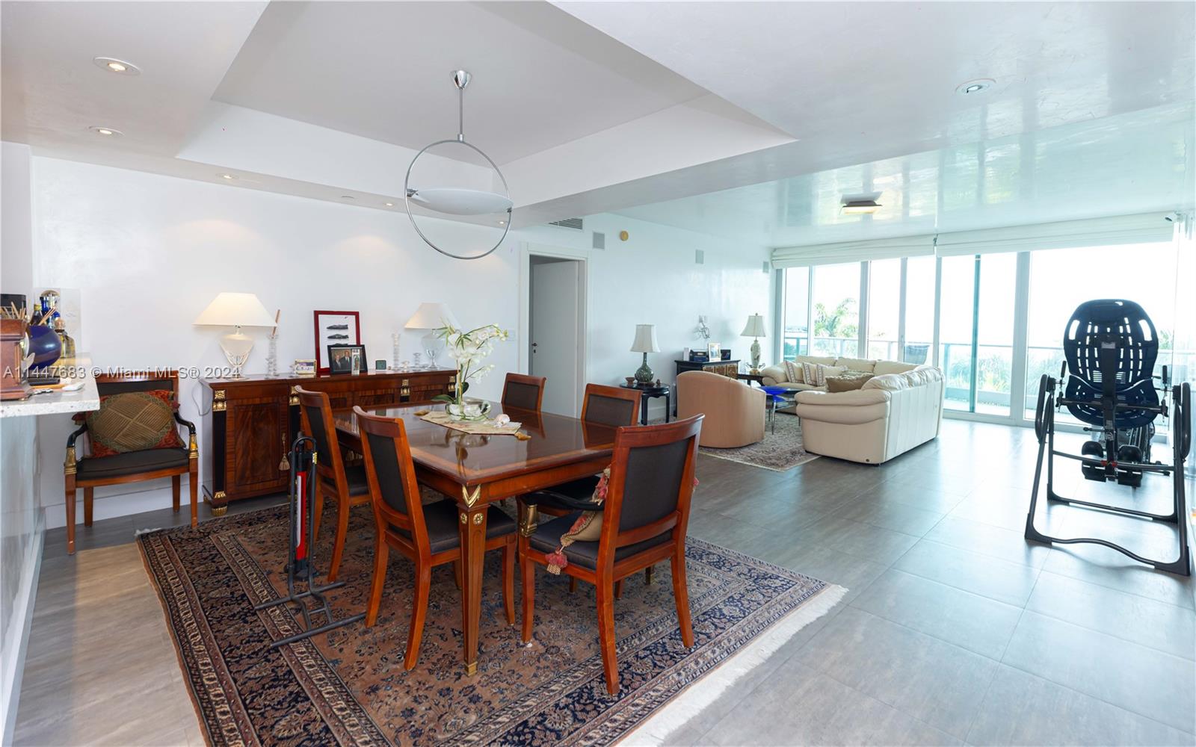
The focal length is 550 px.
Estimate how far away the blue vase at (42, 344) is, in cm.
176.7
